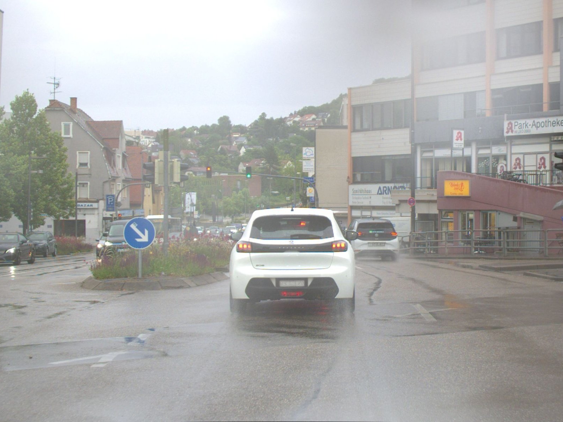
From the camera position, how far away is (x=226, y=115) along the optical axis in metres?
22.4

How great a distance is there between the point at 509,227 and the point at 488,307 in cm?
3263

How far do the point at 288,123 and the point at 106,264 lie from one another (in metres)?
4.94

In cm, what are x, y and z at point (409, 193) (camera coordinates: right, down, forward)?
(746, -101, 7045)

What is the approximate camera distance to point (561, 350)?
1238 centimetres

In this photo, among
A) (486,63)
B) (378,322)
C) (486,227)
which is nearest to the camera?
(378,322)

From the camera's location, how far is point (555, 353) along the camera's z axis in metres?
11.8

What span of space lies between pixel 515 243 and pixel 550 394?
35408mm

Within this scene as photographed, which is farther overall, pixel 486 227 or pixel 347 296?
pixel 486 227

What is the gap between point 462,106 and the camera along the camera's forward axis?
77519 mm

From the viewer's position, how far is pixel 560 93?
229ft

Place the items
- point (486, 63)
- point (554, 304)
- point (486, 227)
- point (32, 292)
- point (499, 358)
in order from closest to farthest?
point (499, 358) < point (554, 304) < point (32, 292) < point (486, 227) < point (486, 63)

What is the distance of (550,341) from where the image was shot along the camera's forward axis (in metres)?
12.9

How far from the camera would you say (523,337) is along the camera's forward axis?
13.3 m

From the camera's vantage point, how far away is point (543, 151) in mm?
63303

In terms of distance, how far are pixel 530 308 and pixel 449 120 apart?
174 ft

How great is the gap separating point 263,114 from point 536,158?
143 feet

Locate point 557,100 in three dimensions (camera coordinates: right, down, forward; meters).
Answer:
(16.01, -6.37, 69.97)

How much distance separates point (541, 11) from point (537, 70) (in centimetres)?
347

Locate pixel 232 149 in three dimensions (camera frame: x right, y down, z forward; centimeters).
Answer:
(-93, -114, 2257)

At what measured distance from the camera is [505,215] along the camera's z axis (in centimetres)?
5016

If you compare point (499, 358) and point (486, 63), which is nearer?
point (499, 358)

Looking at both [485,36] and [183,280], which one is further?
[485,36]
